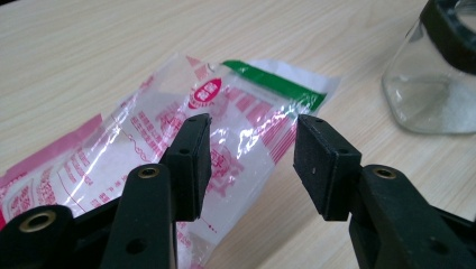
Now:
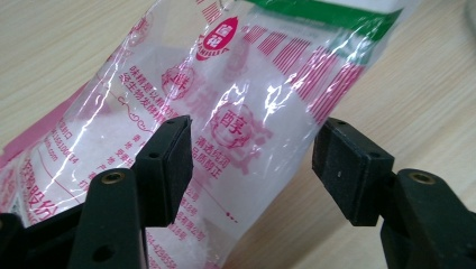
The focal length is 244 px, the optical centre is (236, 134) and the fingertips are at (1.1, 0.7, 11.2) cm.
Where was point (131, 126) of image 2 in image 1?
[136, 157]
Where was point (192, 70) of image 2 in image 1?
[184, 115]
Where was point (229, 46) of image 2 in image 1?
[214, 101]
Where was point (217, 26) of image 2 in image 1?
[205, 83]
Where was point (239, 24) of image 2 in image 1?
[222, 84]
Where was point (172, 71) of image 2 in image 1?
[169, 115]
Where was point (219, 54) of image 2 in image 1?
[207, 106]
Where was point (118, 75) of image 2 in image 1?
[129, 118]
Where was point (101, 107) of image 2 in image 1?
[113, 141]
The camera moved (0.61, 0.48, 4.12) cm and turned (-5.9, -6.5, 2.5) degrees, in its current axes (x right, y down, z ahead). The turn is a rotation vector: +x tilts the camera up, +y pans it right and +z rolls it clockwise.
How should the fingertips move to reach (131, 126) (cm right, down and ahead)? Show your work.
Same point in image 1: (136, 157)
Lens distortion: small
With the camera's turn undone = (136, 157) rotated by (5.9, 6.5, -2.5) degrees = (168, 135)
Parallax in x = 168 - 131 = 37 px
Pixels from centre = 168 - 236 = -68 px
Depth = (focal length * move right - pixels from centre * move ahead) / parallax = (244 * 0.61 - (-68) * 4.12) / 37 = (148.84 - (-280.16)) / 37 = 429 / 37 = 11.6 cm
Right of the camera = (x - centre x) * depth / focal length = (131 - 236) * 11.6 / 244 = -5.0 cm
Down from the camera = (y - centre y) * depth / focal length = (126 - 134) * 11.6 / 244 = -0.4 cm
Offset = (right, down, depth) - fingertips = (-5.0, -0.4, 11.6) - (1.1, 0.7, 11.2) = (-6.1, -1.1, 0.4) cm
Between the fingers? no
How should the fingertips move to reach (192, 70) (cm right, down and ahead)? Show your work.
Same point in image 1: (184, 115)
Lens distortion: small
With the camera's turn undone = (184, 115) rotated by (5.9, 6.5, -2.5) degrees = (211, 92)
Parallax in y = 92 - 70 = 22 px
Pixels from centre = 92 - 134 = -42 px
Depth = (focal length * move down - pixels from centre * move ahead) / parallax = (244 * 0.48 - (-42) * 4.12) / 22 = (117.12 - (-173.04)) / 22 = 290.16 / 22 = 13.2 cm
Right of the camera = (x - centre x) * depth / focal length = (192 - 236) * 13.2 / 244 = -2.4 cm
Down from the camera = (y - centre y) * depth / focal length = (70 - 134) * 13.2 / 244 = -3.5 cm
Offset = (right, down, depth) - fingertips = (-2.4, -3.5, 13.2) - (1.1, 0.7, 11.2) = (-3.5, -4.2, 2.0) cm
Between the fingers? no
